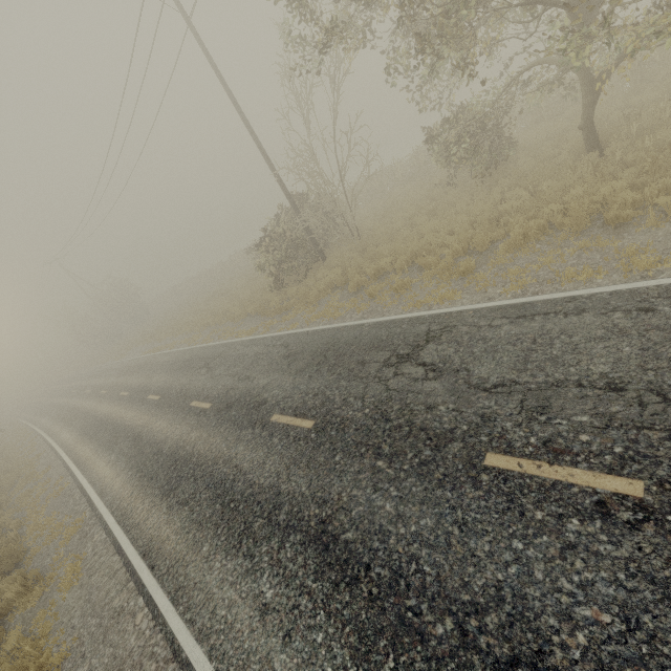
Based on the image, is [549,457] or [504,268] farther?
[504,268]

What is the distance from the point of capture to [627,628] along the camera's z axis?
262 centimetres

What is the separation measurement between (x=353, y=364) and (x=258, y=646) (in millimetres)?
5085

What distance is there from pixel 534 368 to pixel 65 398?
1372 inches

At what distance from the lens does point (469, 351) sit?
6102 mm

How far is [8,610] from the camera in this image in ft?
26.4

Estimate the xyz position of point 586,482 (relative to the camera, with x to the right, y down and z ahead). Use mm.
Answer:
(2621, 1538, 3502)

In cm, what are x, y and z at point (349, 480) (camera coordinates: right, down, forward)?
(22, 226, 522)

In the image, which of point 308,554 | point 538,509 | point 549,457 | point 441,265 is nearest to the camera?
point 538,509

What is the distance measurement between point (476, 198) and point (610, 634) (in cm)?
1282

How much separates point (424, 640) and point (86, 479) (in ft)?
41.8

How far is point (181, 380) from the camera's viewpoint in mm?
14289

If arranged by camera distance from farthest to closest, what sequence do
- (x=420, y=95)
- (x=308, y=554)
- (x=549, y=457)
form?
(x=420, y=95) > (x=308, y=554) > (x=549, y=457)

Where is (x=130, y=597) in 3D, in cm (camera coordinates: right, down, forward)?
(-377, 481, 617)

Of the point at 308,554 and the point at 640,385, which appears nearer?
the point at 640,385

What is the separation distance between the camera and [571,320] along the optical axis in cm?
542

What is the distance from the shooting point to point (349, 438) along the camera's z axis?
19.5ft

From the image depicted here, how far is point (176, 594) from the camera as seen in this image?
5.44m

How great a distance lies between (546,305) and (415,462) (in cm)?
377

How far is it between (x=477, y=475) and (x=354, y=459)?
1.97 m

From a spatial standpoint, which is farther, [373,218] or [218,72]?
[373,218]

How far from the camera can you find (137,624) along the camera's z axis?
5598 millimetres
